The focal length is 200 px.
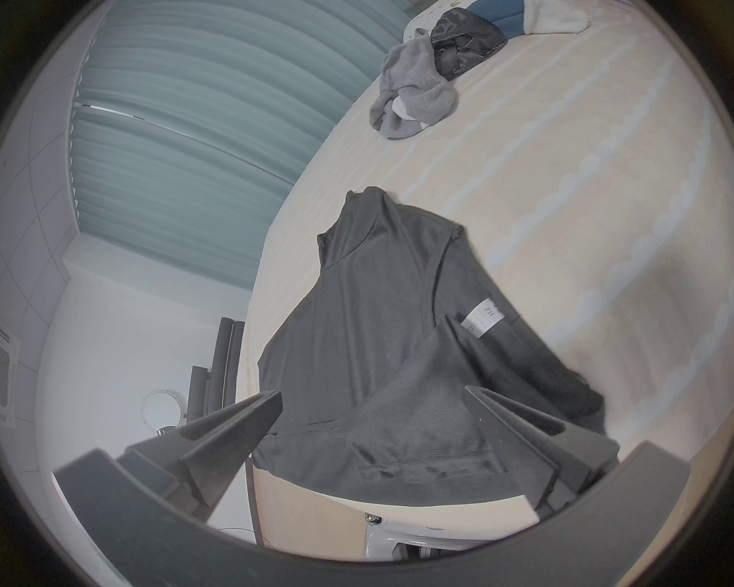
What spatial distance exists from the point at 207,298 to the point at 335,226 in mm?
2480

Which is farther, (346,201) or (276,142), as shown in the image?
(276,142)

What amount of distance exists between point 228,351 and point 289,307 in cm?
204.9

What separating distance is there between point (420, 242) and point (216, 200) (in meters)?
1.990

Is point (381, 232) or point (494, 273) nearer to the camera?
point (494, 273)

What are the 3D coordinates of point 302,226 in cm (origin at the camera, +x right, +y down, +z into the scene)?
(-21.5, -22.6, 62.5)

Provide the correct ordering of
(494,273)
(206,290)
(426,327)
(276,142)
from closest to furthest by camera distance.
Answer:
(494,273) → (426,327) → (276,142) → (206,290)

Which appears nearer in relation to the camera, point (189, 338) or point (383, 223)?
point (383, 223)

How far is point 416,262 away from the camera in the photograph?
0.193 m

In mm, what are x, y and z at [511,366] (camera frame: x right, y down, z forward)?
(97, 48, 109)

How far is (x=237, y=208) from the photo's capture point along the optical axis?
1513 millimetres

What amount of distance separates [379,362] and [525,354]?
0.134 metres

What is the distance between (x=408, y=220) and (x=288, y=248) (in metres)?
0.599

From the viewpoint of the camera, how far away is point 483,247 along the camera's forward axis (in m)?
0.153

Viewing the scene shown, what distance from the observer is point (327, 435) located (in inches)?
8.78

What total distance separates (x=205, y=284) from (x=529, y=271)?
286.6 cm

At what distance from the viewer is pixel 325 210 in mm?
487

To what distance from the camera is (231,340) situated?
1.972 metres

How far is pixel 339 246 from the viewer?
1.103 feet

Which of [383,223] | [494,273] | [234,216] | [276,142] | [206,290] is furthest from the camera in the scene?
[206,290]

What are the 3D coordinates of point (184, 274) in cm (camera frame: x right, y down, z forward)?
(-222.8, -24.3, 188.1)

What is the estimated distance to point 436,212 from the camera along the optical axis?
0.203 m

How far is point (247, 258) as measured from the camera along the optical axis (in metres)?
2.051
